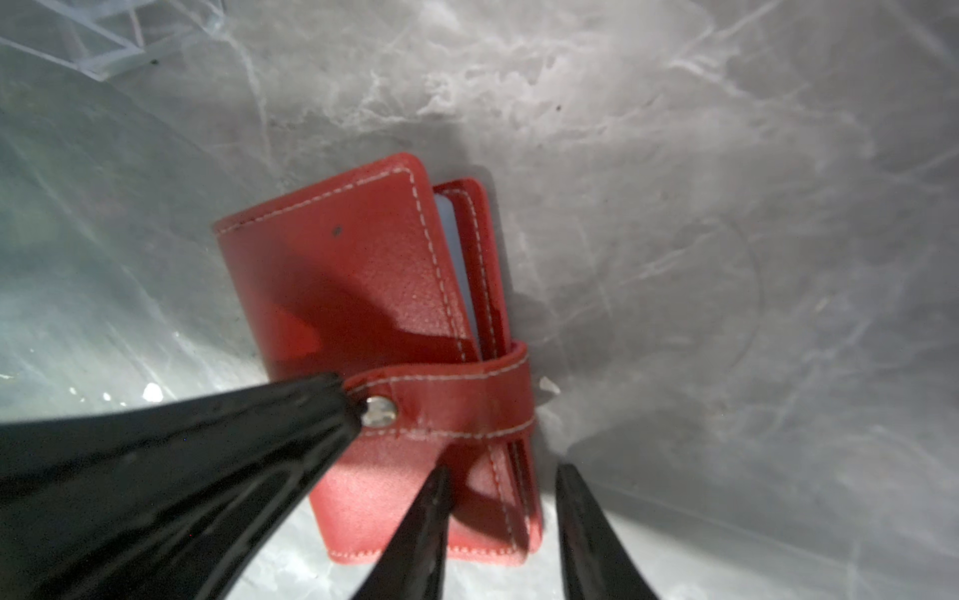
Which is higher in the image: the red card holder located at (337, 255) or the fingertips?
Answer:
the red card holder located at (337, 255)
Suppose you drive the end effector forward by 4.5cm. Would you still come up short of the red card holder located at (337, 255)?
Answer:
no
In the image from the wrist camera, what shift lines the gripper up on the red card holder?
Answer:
4.0cm to the left, 5.6cm up
